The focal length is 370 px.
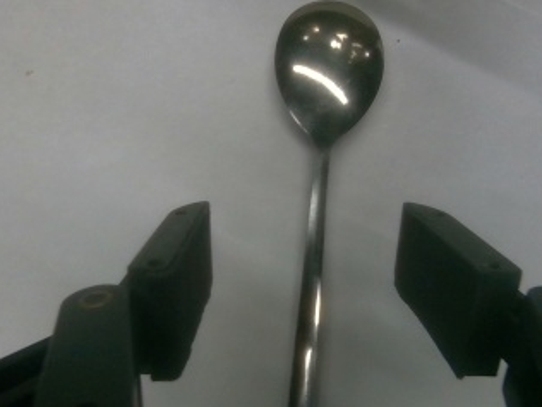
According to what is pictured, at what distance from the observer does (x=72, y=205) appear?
13.5cm

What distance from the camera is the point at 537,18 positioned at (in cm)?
13.2

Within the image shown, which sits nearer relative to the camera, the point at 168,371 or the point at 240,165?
the point at 168,371

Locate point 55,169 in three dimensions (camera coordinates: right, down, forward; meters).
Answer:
(-0.079, -0.013, 0.136)

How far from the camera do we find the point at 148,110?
5.33 inches

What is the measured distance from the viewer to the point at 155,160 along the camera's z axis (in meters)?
0.135

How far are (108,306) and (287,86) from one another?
94 mm

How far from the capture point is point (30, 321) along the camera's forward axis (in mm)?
135

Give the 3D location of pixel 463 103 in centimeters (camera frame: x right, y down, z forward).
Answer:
(6.9, -3.5, 13.2)

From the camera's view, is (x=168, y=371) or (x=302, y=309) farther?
(x=302, y=309)

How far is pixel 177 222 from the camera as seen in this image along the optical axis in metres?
0.089

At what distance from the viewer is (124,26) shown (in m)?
0.136

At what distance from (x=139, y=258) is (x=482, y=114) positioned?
0.124m

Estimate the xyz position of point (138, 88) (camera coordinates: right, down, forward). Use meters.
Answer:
(-0.049, -0.042, 0.136)

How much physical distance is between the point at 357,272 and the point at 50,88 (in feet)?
0.428

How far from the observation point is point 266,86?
0.134 m

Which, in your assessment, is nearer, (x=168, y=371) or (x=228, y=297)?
(x=168, y=371)

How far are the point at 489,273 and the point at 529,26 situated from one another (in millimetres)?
113

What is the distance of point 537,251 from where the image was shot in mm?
131

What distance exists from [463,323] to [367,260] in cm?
6.1
